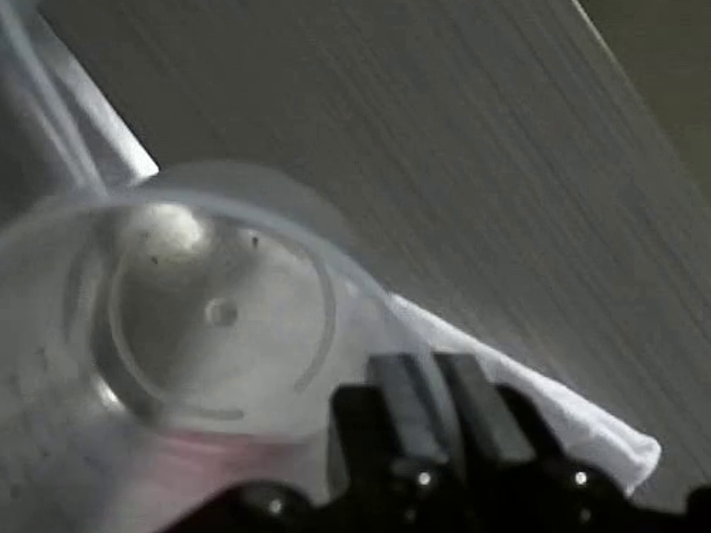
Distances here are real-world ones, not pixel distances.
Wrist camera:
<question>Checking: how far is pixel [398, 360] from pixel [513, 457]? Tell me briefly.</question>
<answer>Going straight from pixel [398, 360] to pixel [513, 457] covers 2.8 cm.</answer>
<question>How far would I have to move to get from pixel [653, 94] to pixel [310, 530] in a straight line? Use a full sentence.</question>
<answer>The direct distance between pixel [653, 94] and pixel [310, 530] works out to 117.4 cm.</answer>
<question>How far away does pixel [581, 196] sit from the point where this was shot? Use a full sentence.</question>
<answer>The estimated depth of pixel [581, 196] from the camera is 29.6 cm.</answer>
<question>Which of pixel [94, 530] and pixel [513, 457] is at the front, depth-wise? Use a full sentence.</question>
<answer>In this photo, of pixel [94, 530] and pixel [513, 457], the one closer to the camera is pixel [513, 457].</answer>
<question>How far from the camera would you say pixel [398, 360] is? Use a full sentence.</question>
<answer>From the viewpoint of this photo, pixel [398, 360] is 16.5 cm away.</answer>
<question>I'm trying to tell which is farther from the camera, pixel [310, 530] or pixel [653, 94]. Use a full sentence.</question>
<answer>Of the pair pixel [310, 530] and pixel [653, 94], the one farther out is pixel [653, 94].</answer>
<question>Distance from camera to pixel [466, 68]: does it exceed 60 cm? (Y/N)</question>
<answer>N</answer>
